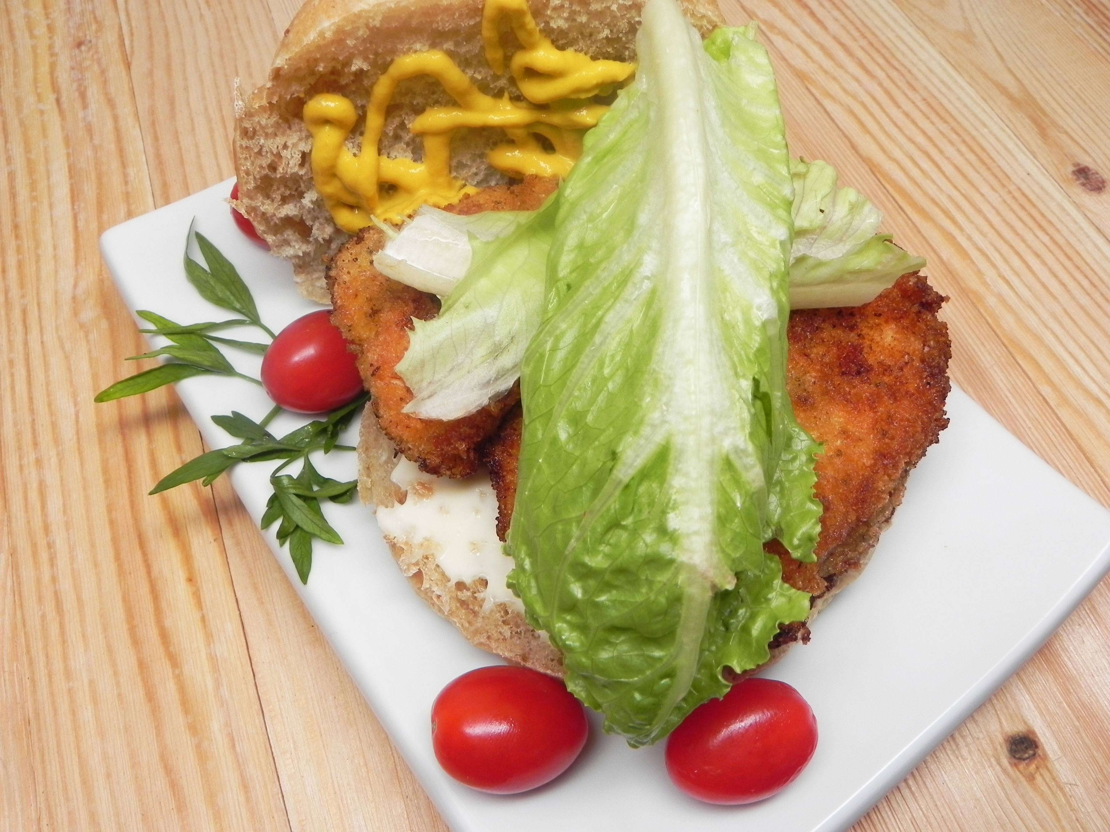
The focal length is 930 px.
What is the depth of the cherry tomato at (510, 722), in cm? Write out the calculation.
Edges: (432, 729), (588, 729)
Actual span ≈ 3.3 cm
Span in the image = 588 − 432 = 156 px
Depth = focal length × actual span ÷ span in the image = 930 × 3.3 ÷ 156 = 19.7 cm
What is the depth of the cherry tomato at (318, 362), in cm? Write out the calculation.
Edges: (291, 322), (340, 407)
Actual span ≈ 2.6 cm
Span in the image = √((340 − 291)² + (407 − 322)²) = 98 px
Depth = focal length × actual span ÷ span in the image = 930 × 2.6 ÷ 98 = 24.7 cm
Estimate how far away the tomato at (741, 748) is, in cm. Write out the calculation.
Edges: (667, 741), (817, 741)
Actual span ≈ 3.2 cm
Span in the image = 817 − 667 = 150 px
Depth = focal length × actual span ÷ span in the image = 930 × 3.2 ÷ 150 = 19.8 cm
